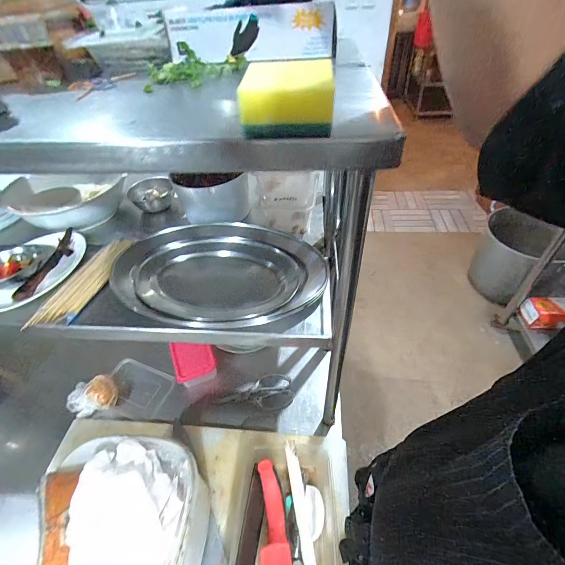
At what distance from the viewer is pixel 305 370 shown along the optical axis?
0.752 metres

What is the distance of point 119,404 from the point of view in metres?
0.722

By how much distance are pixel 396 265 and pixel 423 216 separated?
71.8 cm

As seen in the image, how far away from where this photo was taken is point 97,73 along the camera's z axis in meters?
0.449

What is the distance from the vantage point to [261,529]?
500 mm

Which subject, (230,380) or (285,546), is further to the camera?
(230,380)

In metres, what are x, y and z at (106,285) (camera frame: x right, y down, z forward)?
(-0.304, 0.005, 0.533)

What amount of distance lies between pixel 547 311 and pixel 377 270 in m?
0.903

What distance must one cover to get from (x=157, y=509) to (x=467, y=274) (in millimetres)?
2172

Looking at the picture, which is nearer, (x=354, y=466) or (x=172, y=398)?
(x=172, y=398)

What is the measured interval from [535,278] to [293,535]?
1625 millimetres

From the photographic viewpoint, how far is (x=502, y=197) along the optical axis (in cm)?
33.3

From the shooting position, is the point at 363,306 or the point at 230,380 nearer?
the point at 230,380

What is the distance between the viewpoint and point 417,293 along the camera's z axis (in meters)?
2.063

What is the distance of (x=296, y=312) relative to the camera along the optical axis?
0.478m

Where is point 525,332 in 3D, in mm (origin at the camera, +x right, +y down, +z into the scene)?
(1237, 252, 1570)

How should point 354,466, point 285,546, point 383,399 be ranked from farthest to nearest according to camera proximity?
point 383,399, point 354,466, point 285,546

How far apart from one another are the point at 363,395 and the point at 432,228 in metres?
1.608

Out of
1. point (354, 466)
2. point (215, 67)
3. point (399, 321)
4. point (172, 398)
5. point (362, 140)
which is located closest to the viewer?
point (362, 140)

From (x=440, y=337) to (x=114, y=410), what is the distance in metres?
1.589

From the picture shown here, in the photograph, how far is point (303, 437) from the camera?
0.646 m

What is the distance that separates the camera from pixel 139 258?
56.9 cm

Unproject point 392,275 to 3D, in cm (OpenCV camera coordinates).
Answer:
(74.4, -4.5, 209.5)
